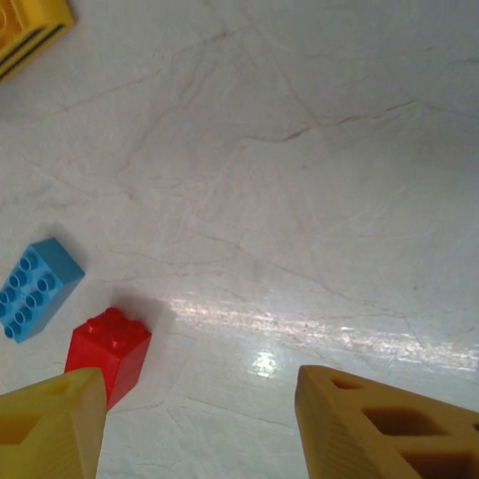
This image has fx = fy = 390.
(1) would 5 cm of forward travel leave the gripper short of the red lego at (110, 343)
(Y/N)
Solution: Y
(2) Robot, is the blue lego at (45, 274) under 20 cm from your finger tips? (Y/N)
Solution: Y
(3) left/right distance from the fingertips to the red lego at (110, 343)
Solution: left 4.4 cm
